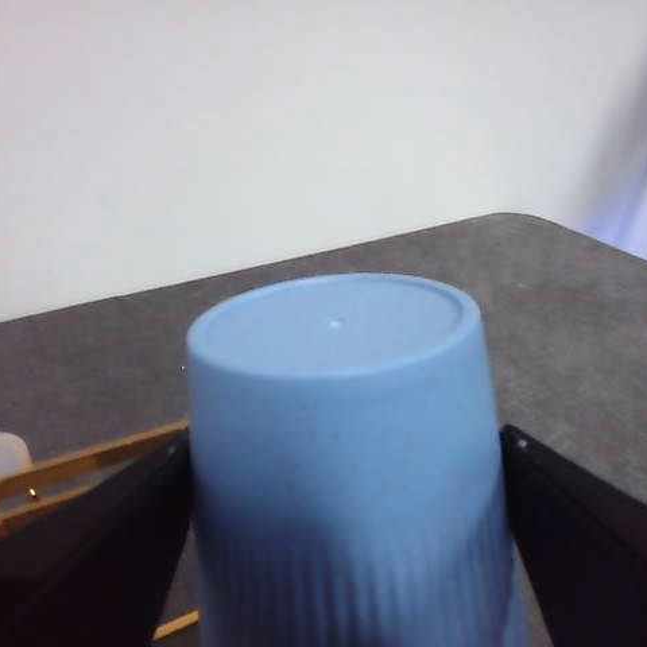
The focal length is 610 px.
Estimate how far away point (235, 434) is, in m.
0.101
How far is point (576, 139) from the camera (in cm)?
85.6
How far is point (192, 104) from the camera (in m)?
0.533
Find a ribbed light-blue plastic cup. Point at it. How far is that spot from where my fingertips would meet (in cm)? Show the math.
Where the fingertips would meet: at (347, 448), depth: about 13.3 cm
Ribbed light-blue plastic cup: at (352, 529), depth: about 9.9 cm
Ahead = object depth - fingertip depth = 9.9 - 13.3 = -3.4 cm
Right of the fingertips: about 0.1 cm
Down from the fingertips: about 0.6 cm
Straight-line distance = sqrt(ahead^2 + right^2 + down^2) = sqrt((-3.4)^2 + 0.1^2 + 0.6^2) = 3.5 cm
